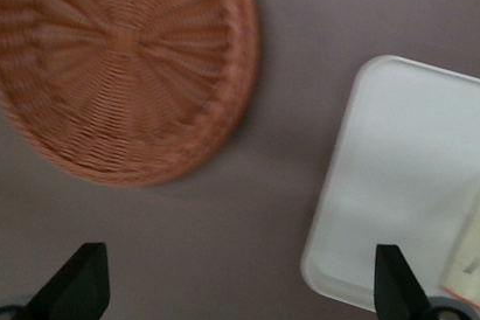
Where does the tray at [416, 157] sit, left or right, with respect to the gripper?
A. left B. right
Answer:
B. right
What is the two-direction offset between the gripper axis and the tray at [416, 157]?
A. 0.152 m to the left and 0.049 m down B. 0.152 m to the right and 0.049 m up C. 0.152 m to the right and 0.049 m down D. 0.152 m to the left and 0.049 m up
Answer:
C. 0.152 m to the right and 0.049 m down
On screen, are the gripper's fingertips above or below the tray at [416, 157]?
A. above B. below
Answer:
B. below
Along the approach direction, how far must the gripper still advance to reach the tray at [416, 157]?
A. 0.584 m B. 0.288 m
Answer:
B. 0.288 m
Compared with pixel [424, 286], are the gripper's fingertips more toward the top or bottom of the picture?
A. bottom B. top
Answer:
B. top
